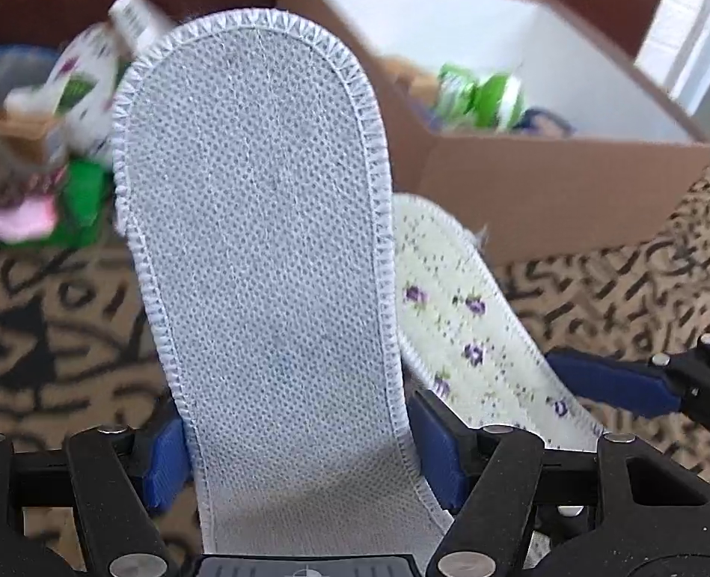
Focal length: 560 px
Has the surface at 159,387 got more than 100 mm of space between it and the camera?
yep

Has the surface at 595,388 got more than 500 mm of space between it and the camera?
nope

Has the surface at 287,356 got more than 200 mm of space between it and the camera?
nope

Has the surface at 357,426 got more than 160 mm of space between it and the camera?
nope

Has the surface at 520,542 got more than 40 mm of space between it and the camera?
yep

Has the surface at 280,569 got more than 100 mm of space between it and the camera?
nope

